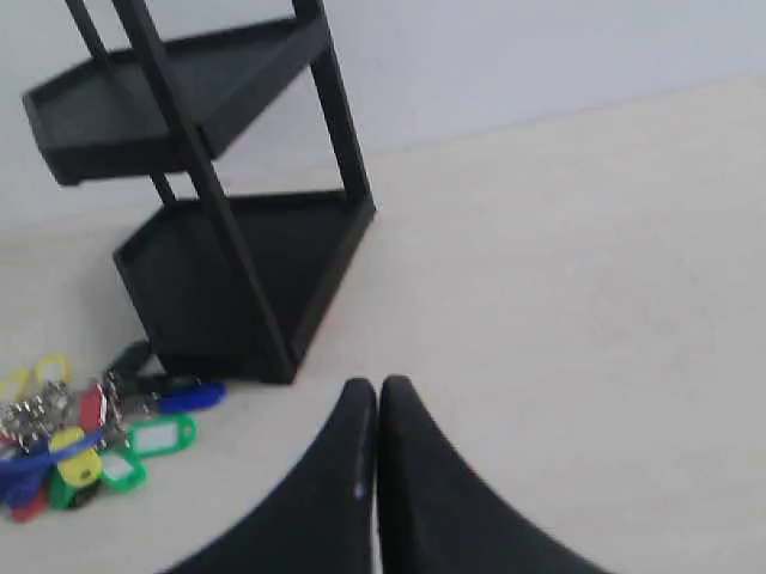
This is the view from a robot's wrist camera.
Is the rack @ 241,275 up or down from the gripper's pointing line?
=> down
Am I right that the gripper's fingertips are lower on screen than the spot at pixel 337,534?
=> No
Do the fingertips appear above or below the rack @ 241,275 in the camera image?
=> Below
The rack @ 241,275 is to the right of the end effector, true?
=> No
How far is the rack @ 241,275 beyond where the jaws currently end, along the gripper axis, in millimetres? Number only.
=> 241
